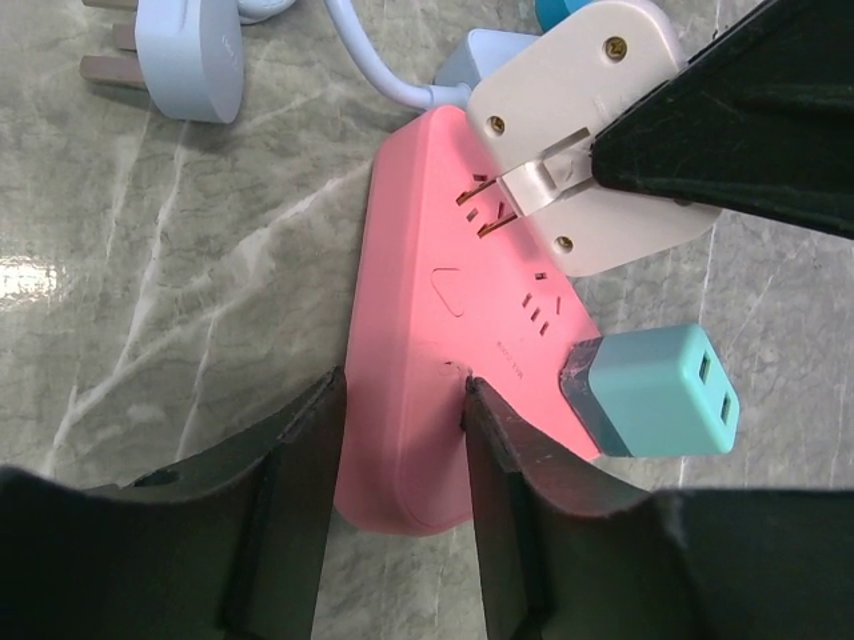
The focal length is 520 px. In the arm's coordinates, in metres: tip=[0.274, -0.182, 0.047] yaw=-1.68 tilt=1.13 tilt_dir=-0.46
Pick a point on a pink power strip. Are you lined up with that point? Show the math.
Pink power strip: at (415, 335)
Spot straight below the gripper: (404, 385)
Error right in the image ~ -0.002 m
Error up in the image ~ 0.014 m
Image right, in the arm's axes = (cos(yaw), sin(yaw)) = (cos(-1.68), sin(-1.68)) = (-0.109, -0.994)
Image up, in the arm's axes = (-sin(yaw), cos(yaw)) = (0.994, -0.109)
Move = error right * image right + error up * image up = -0.002 * (-0.109, -0.994) + 0.014 * (0.994, -0.109) = (0.014, 0.000) m
New position = tip + move = (0.274, -0.182) + (0.014, 0.000) = (0.288, -0.182) m
Distance to move = sqrt(0.014**2 + 0.000**2) = 0.014 m
Lined up (within 0.02 m)? 0.014 < 0.02, so yes
